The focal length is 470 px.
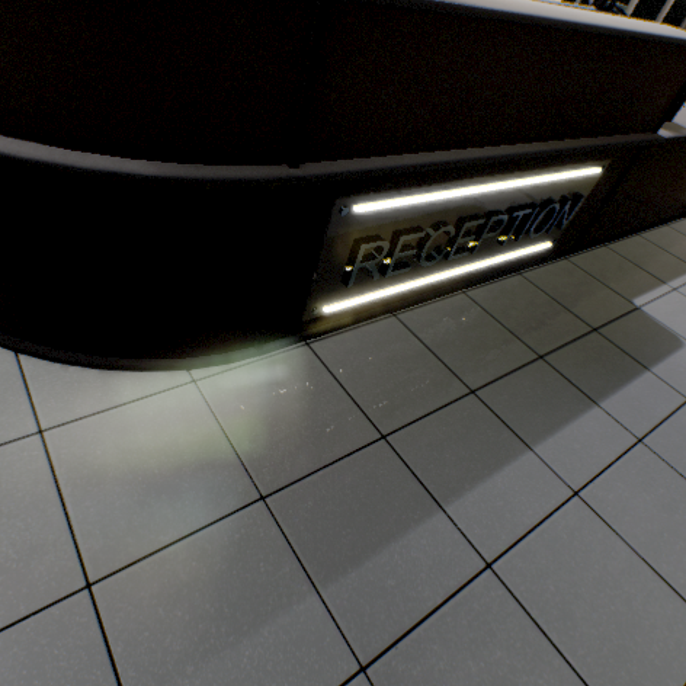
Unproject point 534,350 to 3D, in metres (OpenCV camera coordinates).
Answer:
(0.89, 0.04, 2.29)

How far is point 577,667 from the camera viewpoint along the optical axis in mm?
1318

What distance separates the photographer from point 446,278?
7.70 feet

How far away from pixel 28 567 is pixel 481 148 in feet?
6.36

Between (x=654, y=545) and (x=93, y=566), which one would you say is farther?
(x=654, y=545)

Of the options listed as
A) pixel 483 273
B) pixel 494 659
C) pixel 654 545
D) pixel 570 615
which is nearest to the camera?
pixel 494 659

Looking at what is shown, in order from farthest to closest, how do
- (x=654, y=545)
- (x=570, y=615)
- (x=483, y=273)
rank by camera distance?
(x=483, y=273) → (x=654, y=545) → (x=570, y=615)

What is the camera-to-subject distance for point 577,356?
2.34 meters

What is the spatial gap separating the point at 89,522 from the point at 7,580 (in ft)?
0.69

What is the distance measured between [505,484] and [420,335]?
74 cm

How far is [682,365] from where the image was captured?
2517 mm

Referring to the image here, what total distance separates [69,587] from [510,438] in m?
1.53

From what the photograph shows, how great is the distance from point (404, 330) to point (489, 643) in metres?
1.21

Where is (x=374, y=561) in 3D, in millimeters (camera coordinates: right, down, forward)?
(84, 629, 1363)

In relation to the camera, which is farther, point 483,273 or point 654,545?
point 483,273

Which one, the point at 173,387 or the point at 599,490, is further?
the point at 599,490

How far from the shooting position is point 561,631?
1376 millimetres

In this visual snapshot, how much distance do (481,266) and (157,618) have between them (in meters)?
2.05

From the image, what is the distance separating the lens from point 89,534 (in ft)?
3.92

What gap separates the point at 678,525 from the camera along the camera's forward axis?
1763 millimetres

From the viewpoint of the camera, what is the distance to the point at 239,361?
1.73 m

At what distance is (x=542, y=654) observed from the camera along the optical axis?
1.32 meters

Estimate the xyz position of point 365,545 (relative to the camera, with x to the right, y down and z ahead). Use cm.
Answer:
(6, 60, 139)
